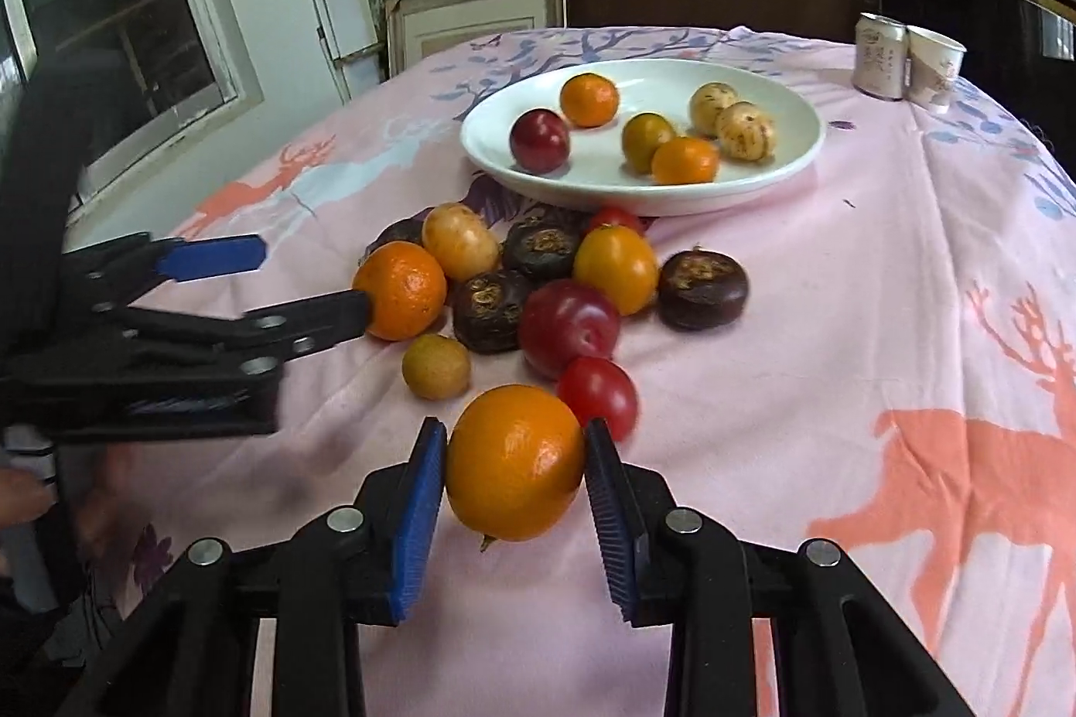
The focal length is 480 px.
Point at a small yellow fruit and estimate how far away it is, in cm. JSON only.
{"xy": [437, 366], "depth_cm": 18.0}
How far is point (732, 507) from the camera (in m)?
0.131
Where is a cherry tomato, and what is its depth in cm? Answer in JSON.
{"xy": [598, 395], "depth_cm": 15.0}
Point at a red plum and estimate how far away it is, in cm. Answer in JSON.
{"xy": [569, 325], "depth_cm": 16.9}
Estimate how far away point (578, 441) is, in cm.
11.4
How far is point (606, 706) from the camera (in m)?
0.090
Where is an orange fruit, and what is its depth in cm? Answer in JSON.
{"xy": [515, 461], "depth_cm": 10.7}
